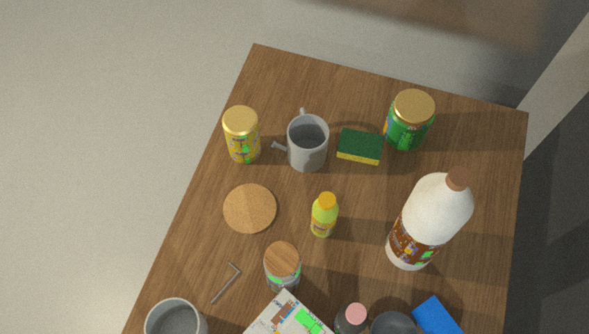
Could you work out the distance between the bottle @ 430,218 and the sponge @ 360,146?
Around 31.8 cm

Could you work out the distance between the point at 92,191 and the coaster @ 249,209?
Around 113.4 cm

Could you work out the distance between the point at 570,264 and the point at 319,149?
Around 47.6 cm

